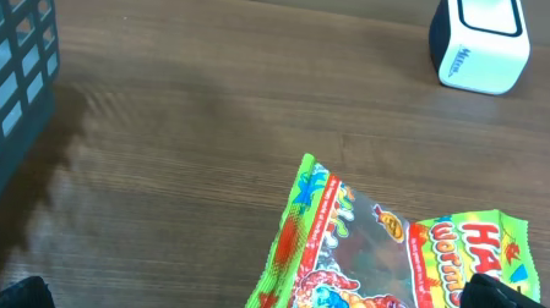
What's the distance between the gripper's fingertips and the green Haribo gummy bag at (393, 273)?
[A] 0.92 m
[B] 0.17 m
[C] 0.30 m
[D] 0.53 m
B
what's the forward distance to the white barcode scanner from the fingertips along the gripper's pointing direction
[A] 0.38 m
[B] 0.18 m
A
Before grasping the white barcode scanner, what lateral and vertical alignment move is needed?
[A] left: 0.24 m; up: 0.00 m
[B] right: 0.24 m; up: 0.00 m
B
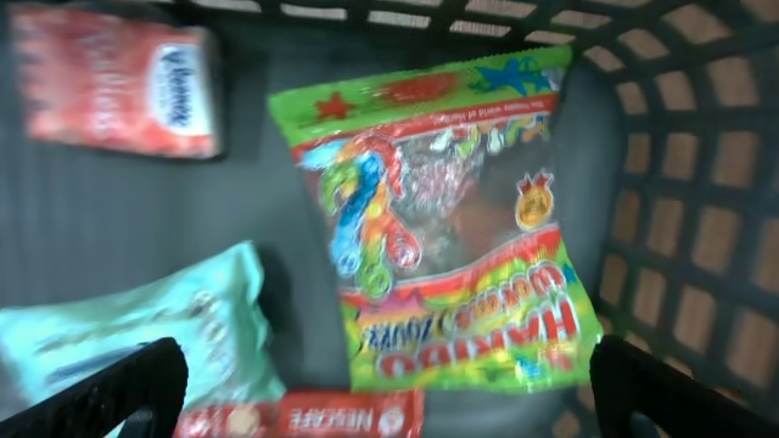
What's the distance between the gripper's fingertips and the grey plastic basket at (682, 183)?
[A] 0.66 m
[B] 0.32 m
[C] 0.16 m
C
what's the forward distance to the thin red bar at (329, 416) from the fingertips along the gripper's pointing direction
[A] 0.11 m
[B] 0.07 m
B
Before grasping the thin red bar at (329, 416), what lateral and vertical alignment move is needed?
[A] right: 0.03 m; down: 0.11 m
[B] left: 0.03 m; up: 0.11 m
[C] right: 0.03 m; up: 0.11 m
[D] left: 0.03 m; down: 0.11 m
D
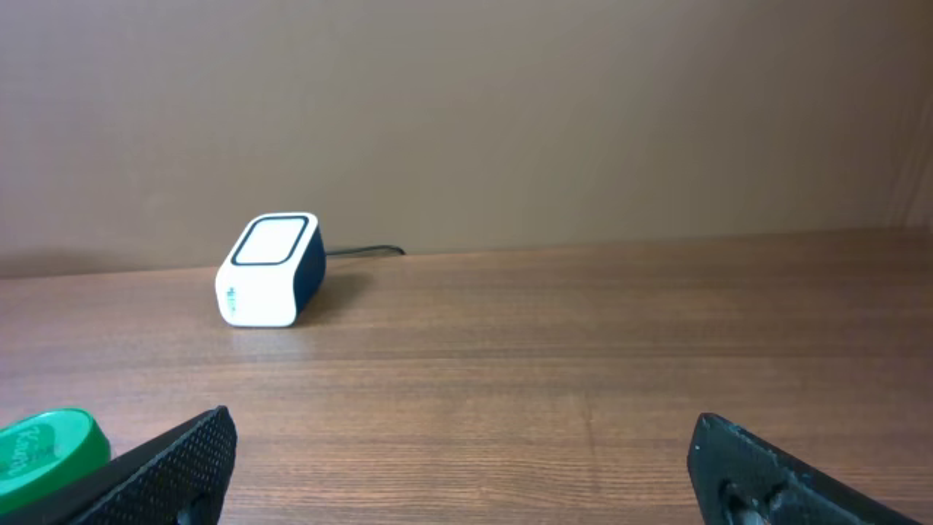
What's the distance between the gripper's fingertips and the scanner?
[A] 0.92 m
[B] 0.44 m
B
